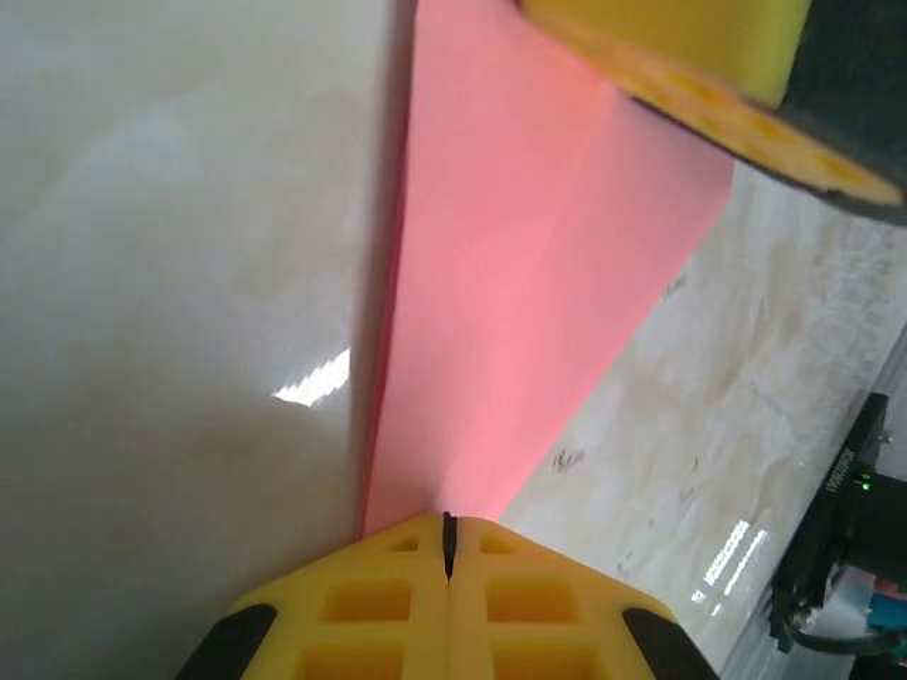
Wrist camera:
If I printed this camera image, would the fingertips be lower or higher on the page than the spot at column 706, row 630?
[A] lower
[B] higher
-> B
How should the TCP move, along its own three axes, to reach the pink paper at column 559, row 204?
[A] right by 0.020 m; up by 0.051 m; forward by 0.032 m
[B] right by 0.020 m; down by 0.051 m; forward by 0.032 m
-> A
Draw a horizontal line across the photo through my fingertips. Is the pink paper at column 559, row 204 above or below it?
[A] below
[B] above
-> B
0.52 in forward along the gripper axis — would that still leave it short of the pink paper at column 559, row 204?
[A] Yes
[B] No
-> A
